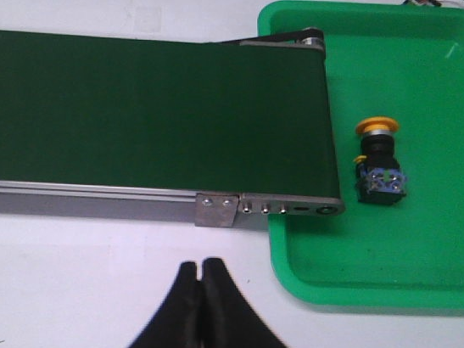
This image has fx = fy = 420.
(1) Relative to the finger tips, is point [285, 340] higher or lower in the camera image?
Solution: lower
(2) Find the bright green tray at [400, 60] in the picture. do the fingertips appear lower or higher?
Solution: lower
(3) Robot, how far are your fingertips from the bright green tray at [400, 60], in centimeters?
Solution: 44.0cm
